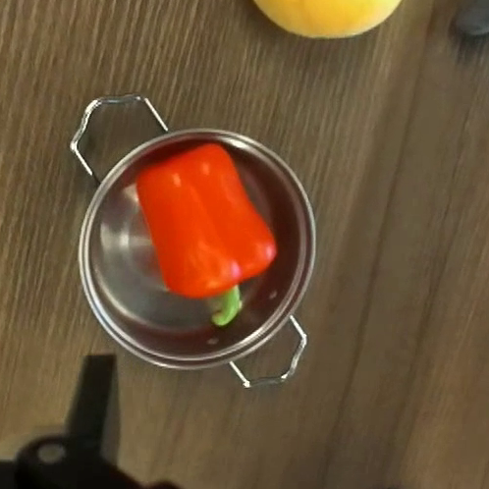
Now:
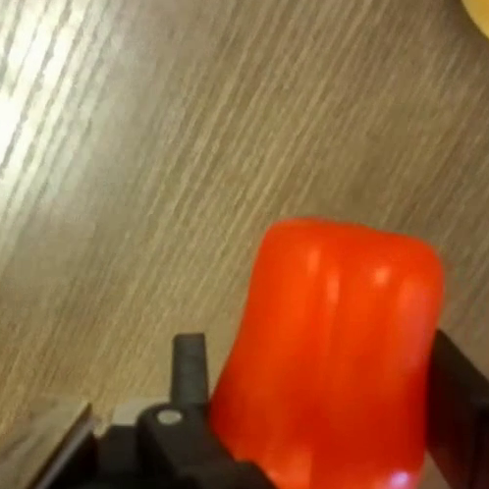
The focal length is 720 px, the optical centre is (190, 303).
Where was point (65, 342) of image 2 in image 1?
[18, 333]
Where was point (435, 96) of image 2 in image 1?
[253, 72]
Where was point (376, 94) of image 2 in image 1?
[213, 79]
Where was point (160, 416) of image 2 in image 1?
on the gripper
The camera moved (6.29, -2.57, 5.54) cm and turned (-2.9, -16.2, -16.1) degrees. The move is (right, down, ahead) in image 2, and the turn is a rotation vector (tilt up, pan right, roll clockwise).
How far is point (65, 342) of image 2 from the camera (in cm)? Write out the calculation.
Match in image 1: (18, 333)
Lens distortion: small
Corrected for the turn = (18, 333) rotated by (2.9, 16.2, 16.1) degrees = (226, 277)
Disparity in x = 226 - 65 = 161 px
Pixels from centre = 226 - 190 = 36 px
Depth = (focal length * move right - pixels from centre * move ahead) / disparity = (720 * 6.29 - 36 * 5.54) / 161 = (4528.8 - 199.44) / 161 = 4329.36 / 161 = 26.9 cm
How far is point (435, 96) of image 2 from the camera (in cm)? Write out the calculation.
Match in image 1: (253, 72)
Lens distortion: small
Corrected for the turn = (253, 72) rotated by (2.9, 16.2, 16.1) degrees = (546, 70)
Disparity in x = 546 - 435 = 111 px
Pixels from centre = 546 - 190 = 356 px
Depth = (focal length * move right - pixels from centre * move ahead) / disparity = (720 * 6.29 - 356 * 5.54) / 111 = (4528.8 - 1972.24) / 111 = 2556.56 / 111 = 23.0 cm
